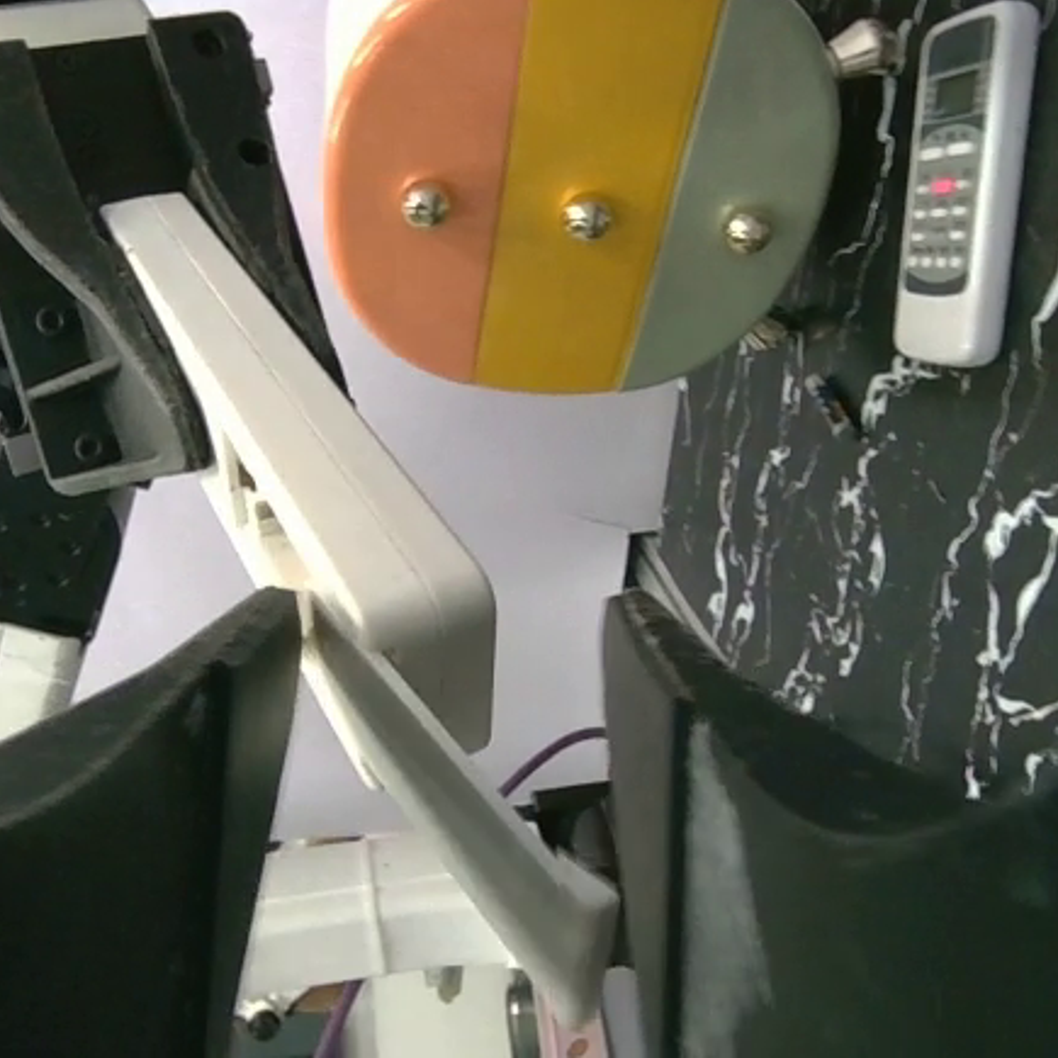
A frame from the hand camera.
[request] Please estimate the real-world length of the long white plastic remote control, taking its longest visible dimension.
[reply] Roughly 133 mm at its longest.
